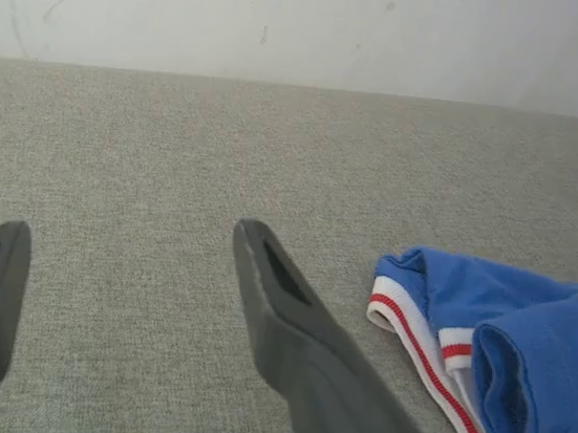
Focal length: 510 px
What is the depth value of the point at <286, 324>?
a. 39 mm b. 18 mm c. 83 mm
c.
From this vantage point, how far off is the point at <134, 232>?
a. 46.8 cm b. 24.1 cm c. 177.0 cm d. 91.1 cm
b.
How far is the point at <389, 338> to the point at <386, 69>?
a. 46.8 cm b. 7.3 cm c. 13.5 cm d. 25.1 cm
a.
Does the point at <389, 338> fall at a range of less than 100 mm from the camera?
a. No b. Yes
a.
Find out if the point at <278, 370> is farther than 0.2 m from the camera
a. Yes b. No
b.
